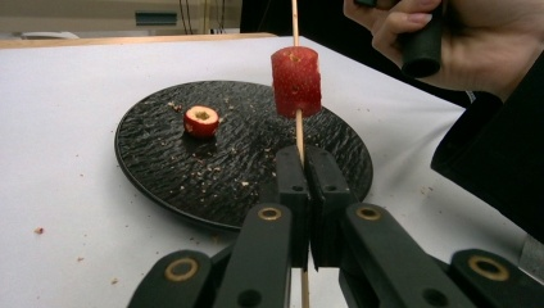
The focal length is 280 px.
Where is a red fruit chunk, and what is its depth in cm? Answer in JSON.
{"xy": [295, 66], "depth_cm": 10.4}
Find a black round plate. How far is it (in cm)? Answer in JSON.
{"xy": [203, 176], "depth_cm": 20.0}
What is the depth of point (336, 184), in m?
0.081
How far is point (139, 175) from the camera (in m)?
0.175
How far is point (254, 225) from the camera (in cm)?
6.7
